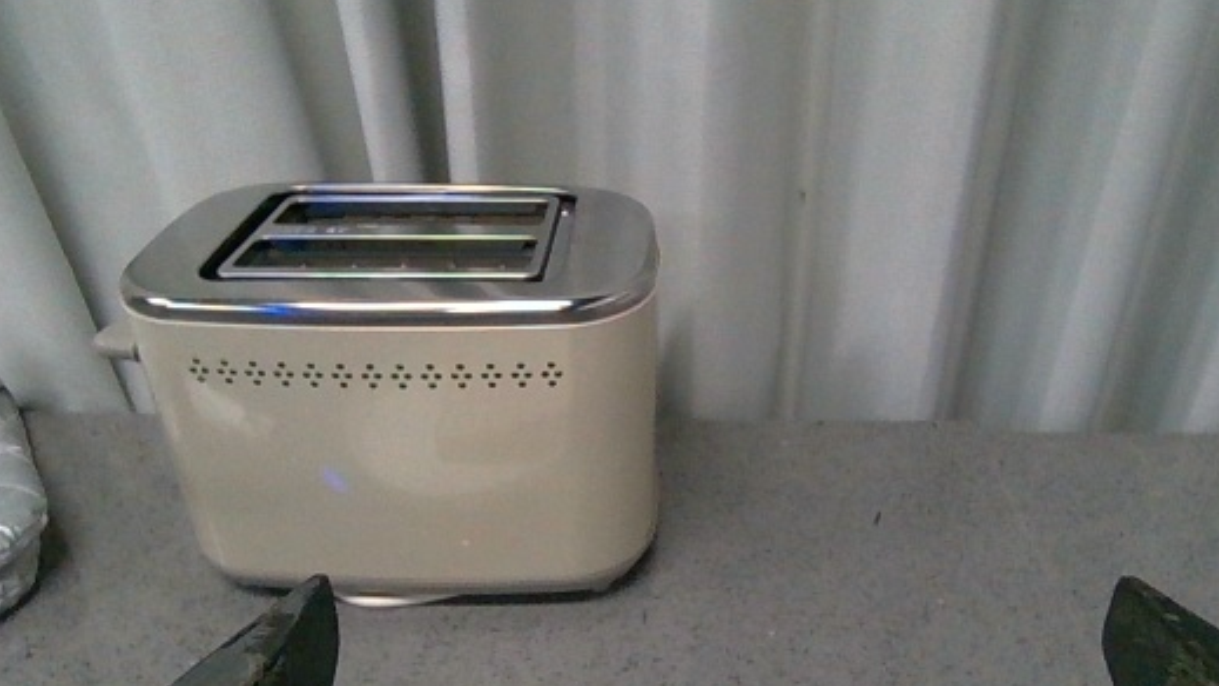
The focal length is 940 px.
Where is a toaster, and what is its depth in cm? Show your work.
Position in the image: (402, 374)
Opposite edges: (153, 393), (654, 393)
Size in the image = 654 − 153 = 501 px
Real size ≈ 23.4 cm
Depth = focal length × real size ÷ size in the image = 940 × 23.4 ÷ 501 = 43.9 cm
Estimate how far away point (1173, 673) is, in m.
0.088
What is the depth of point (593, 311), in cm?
40.6
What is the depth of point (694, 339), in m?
0.635
